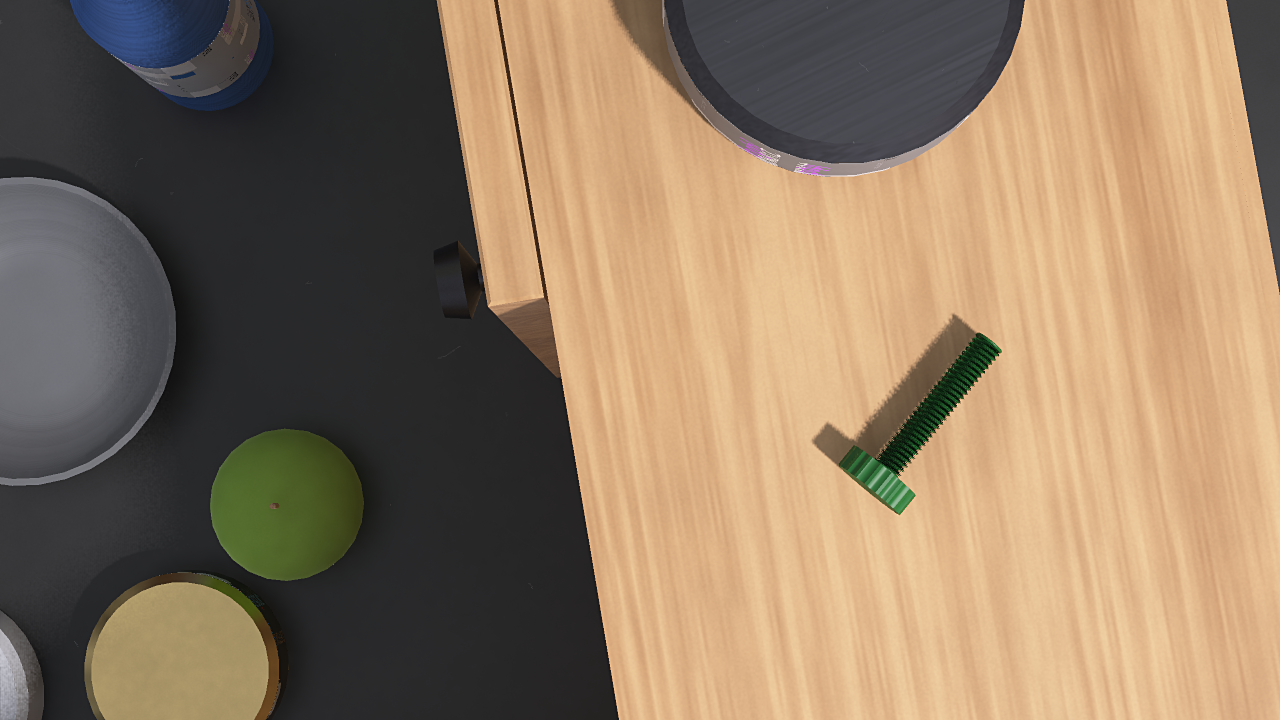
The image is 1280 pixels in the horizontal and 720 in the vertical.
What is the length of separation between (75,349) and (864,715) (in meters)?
0.58

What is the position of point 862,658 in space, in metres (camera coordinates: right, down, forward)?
(0.054, 0.073, 0.578)

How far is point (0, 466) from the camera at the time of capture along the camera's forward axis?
1.04 meters

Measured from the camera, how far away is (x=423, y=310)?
3.499 ft

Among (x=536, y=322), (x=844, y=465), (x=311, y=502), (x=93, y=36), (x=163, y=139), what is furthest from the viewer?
(x=163, y=139)

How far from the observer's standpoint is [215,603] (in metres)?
1.03

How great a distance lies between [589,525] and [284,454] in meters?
0.45

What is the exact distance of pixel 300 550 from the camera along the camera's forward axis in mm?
1007

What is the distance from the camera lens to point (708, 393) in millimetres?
581

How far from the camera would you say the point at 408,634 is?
106.0 centimetres

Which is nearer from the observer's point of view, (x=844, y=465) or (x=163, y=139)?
(x=844, y=465)

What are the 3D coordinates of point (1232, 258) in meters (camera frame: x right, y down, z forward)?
(0.146, -0.025, 0.582)

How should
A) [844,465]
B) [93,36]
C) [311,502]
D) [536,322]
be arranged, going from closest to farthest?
[844,465], [536,322], [93,36], [311,502]

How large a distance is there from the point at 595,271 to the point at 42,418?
1.786ft

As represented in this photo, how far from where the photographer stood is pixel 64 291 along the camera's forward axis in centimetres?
106.3

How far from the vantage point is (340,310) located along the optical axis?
106.7 cm

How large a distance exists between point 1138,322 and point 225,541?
53.5 centimetres

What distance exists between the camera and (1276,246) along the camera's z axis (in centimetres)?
106.8

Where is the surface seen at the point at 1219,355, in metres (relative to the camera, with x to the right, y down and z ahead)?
(0.142, -0.001, 0.581)

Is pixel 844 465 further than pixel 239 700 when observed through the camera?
No

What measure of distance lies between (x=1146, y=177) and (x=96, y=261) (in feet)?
1.98

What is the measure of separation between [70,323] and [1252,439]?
2.072 ft
